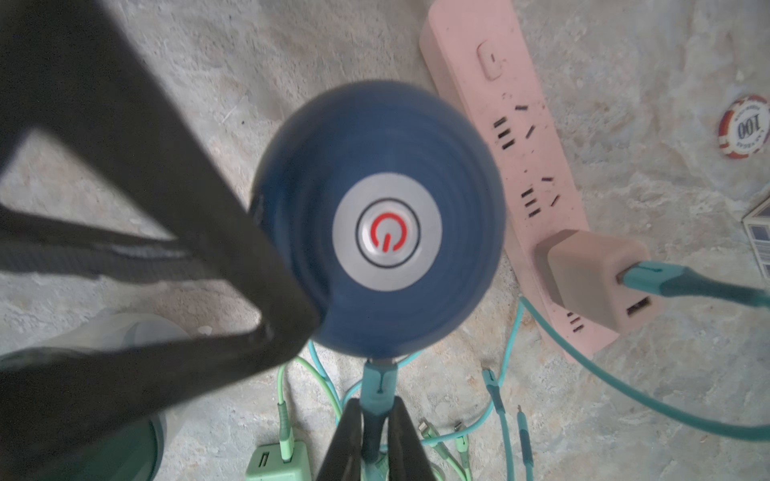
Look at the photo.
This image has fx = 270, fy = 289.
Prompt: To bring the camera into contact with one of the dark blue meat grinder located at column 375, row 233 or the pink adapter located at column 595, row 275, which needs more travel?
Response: the pink adapter

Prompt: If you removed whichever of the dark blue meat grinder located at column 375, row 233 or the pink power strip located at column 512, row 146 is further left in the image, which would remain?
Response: the pink power strip

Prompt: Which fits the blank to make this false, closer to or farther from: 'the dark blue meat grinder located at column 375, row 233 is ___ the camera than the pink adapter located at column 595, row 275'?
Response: farther from

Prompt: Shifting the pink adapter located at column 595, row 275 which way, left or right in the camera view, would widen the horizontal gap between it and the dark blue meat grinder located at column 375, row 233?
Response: right

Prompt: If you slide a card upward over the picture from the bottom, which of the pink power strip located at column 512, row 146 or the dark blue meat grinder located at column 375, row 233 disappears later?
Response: the pink power strip

